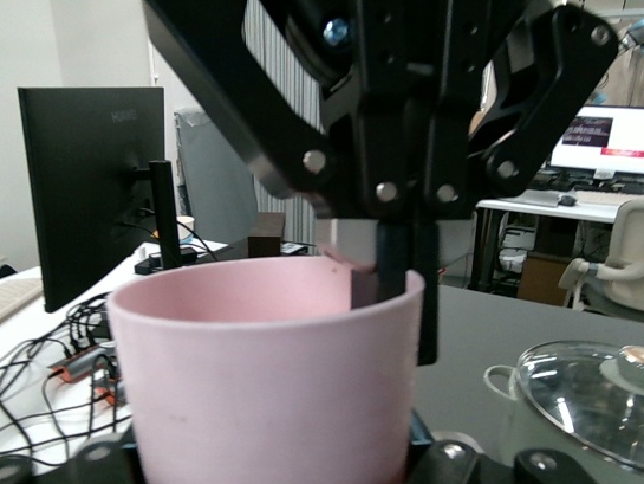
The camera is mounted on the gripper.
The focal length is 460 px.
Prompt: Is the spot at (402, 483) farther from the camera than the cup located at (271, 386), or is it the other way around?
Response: The spot at (402, 483) lies farther out.

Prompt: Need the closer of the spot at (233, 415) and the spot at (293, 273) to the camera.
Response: The spot at (233, 415) is the nearer one.

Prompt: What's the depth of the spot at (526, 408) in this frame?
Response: Depth: 516 mm.

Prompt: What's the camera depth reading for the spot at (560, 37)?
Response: I'd say 133 mm.

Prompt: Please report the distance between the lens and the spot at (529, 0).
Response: The camera is 131 mm from the spot at (529, 0).

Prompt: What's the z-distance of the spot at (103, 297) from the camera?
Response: Somewhere near 960 mm.

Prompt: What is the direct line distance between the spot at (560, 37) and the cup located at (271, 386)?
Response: Around 125 mm.

